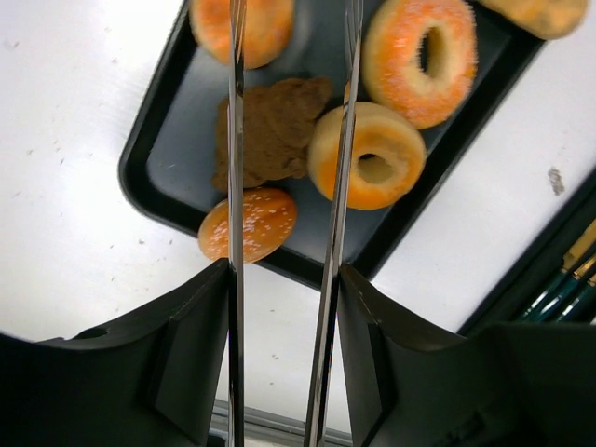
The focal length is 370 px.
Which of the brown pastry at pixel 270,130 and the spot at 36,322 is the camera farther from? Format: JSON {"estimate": "spot at 36,322"}
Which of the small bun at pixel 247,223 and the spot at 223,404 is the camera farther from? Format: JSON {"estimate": "spot at 223,404"}
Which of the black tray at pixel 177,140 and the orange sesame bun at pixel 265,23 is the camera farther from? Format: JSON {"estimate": "black tray"}
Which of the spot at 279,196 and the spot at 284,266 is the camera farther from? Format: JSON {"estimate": "spot at 284,266"}
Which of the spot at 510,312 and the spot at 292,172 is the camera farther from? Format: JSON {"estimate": "spot at 510,312"}
